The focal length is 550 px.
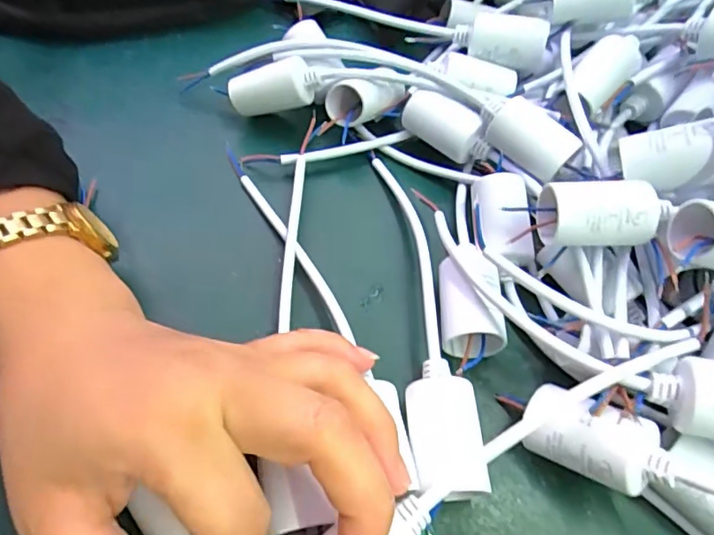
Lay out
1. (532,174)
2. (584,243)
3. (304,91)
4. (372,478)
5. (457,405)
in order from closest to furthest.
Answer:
1. (372,478)
2. (457,405)
3. (584,243)
4. (532,174)
5. (304,91)

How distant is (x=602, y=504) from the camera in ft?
0.742

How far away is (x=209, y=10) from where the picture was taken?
15.07 inches

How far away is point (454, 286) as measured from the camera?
0.827 ft

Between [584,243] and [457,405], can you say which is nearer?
[457,405]

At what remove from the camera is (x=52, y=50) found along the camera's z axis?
0.362m

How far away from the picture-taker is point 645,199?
9.15 inches

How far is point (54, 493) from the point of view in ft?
0.534

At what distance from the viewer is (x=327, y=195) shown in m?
0.326

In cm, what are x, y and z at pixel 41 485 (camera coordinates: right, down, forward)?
(-9.4, 6.5, 16.2)

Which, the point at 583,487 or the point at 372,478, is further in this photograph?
the point at 583,487

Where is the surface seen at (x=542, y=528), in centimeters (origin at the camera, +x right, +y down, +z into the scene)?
(7.4, 10.4, 22.1)

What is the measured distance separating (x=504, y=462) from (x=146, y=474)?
14.3cm

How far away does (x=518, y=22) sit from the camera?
309 mm

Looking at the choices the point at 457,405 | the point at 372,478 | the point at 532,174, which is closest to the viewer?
the point at 372,478

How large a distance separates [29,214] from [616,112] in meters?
0.297

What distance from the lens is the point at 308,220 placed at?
13.13 inches

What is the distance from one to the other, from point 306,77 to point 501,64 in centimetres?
11.7

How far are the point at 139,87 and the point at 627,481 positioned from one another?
13.39 inches

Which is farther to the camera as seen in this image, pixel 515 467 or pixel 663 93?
pixel 663 93

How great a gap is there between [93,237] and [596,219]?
0.692ft

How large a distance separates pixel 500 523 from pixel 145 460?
0.465ft

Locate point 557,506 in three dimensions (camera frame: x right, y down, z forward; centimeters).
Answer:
(8.2, 9.7, 22.5)
